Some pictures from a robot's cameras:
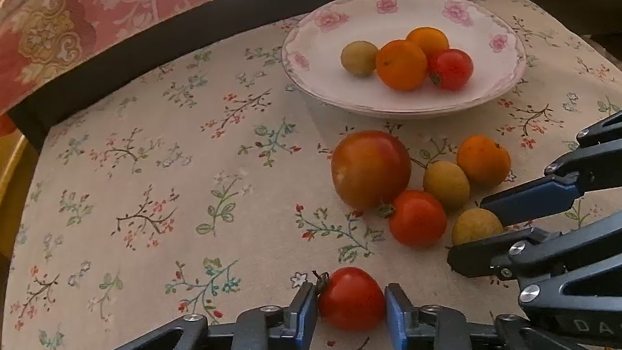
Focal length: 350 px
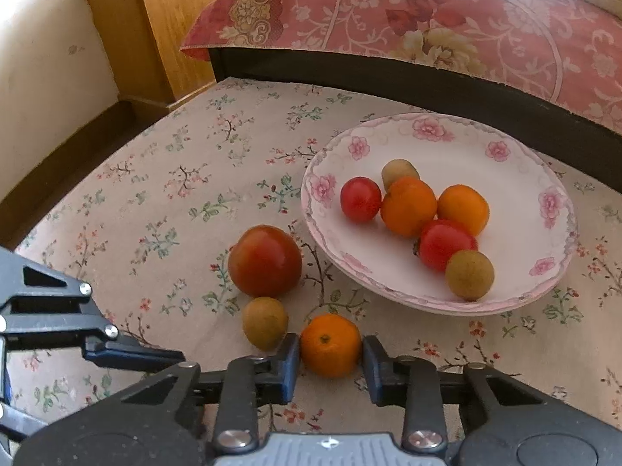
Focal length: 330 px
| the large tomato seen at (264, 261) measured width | 1.7 inches. |
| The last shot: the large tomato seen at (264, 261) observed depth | 6.8 inches. |
